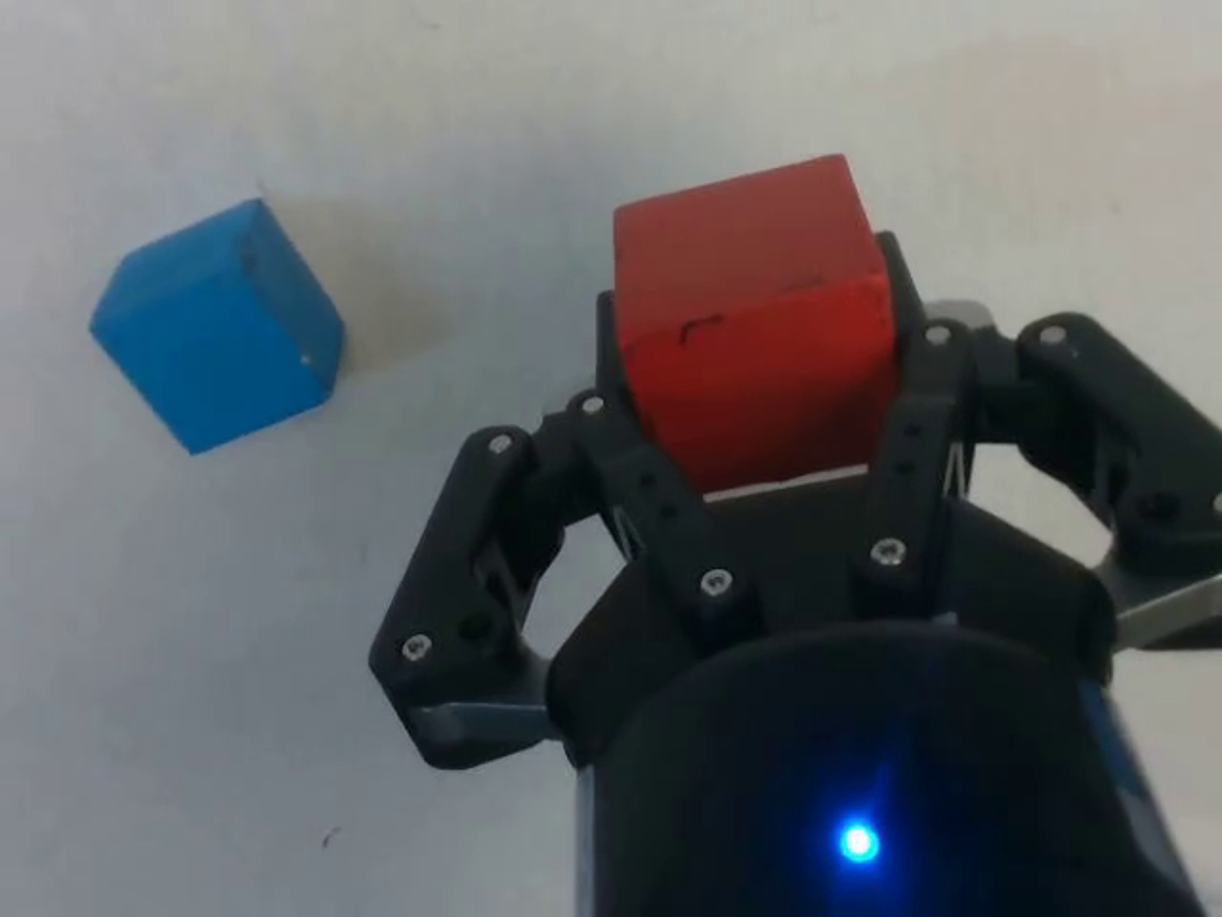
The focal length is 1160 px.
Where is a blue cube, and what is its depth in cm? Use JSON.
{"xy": [216, 325], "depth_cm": 33.2}
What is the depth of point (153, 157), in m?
0.352
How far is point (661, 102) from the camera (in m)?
0.357
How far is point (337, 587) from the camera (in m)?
0.455
